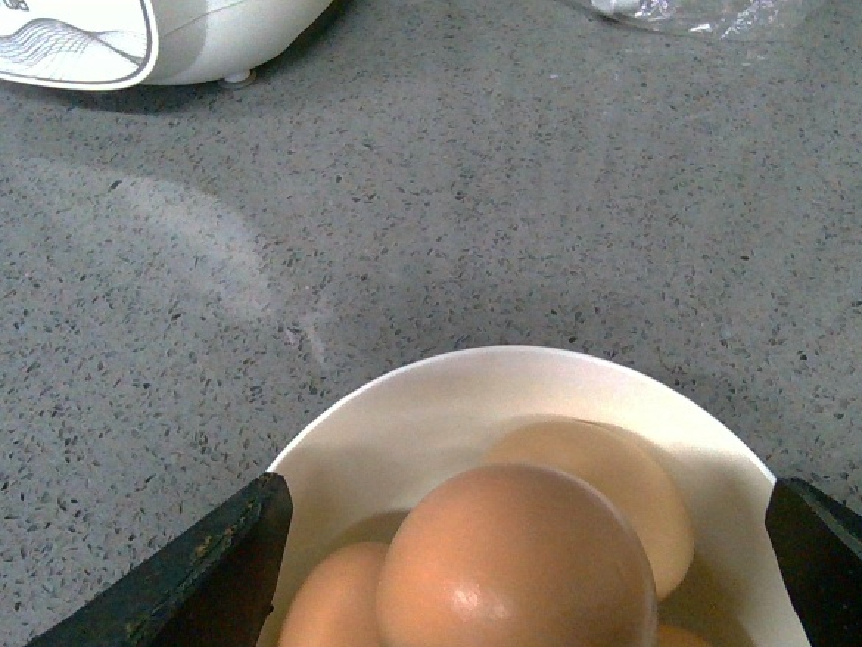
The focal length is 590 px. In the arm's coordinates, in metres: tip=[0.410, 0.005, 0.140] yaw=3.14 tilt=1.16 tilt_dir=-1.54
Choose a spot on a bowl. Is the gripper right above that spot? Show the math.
Bowl: pixel (420, 423)
Going straight down, the gripper lands at: (518, 492)
Offset right in the picture ≈ -0.022 m
Offset up in the picture ≈ 0.029 m
Picture right, in the arm's axes = (cos(yaw), sin(yaw)) = (cos(3.14), sin(3.14)) = (-1.000, 0.002)
Picture up, in the arm's axes = (-sin(yaw), cos(yaw)) = (-0.002, -1.000)
Move = offset right · picture right + offset up · picture up = -0.022 · (-1.000, 0.002) + 0.029 · (-0.002, -1.000) = (0.022, -0.029) m
Target = tip + move = (0.410, 0.005) + (0.022, -0.029) = (0.432, -0.024) m
Length of the move = √(0.022² + (-0.029)²) = 0.036 m
Lined up (within 0.02 m)? 0.036 ≥ 0.02, so no
